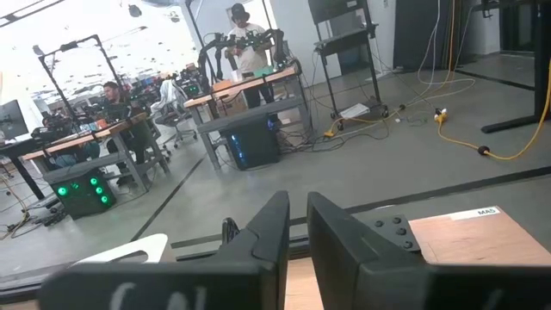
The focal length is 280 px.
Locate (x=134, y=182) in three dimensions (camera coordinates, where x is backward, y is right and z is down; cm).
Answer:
(-333.1, -167.7, 33.6)

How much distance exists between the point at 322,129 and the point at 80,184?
2.550 meters

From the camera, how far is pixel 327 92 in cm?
411.4

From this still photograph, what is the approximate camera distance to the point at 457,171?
5.607 feet

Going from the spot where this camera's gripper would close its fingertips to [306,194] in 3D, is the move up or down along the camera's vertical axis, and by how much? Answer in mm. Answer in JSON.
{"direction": "down", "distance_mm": 273}

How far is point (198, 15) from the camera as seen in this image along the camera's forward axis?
3.380 m

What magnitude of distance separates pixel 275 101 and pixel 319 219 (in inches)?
107.47

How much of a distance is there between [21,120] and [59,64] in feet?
2.290

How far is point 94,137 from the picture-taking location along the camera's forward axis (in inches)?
109.18

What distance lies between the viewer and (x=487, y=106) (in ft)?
7.774

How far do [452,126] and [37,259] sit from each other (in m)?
3.636

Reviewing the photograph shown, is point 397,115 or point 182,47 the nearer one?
point 397,115

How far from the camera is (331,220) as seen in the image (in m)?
0.079

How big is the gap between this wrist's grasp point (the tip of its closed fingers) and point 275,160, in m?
2.667

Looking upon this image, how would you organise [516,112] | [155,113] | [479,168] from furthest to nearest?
[155,113], [516,112], [479,168]

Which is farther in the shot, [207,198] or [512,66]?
[512,66]

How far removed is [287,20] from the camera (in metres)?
4.124

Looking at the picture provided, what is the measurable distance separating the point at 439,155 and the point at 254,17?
8.901 ft

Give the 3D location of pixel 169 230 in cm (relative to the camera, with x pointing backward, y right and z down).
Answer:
(-216.8, -82.4, 59.1)

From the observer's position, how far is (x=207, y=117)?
294.9cm

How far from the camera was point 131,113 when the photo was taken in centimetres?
302.6

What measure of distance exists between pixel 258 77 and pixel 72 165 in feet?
7.059

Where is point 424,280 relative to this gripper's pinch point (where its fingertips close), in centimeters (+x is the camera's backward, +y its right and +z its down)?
(6.9, 1.1, 0.0)

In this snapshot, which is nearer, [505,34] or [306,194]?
[306,194]

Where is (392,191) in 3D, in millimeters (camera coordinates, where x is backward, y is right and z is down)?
(-1752, 726, 236)

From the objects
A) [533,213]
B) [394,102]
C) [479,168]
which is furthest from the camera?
[394,102]

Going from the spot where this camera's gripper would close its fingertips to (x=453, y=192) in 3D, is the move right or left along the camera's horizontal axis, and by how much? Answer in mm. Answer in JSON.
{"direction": "right", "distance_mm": 983}
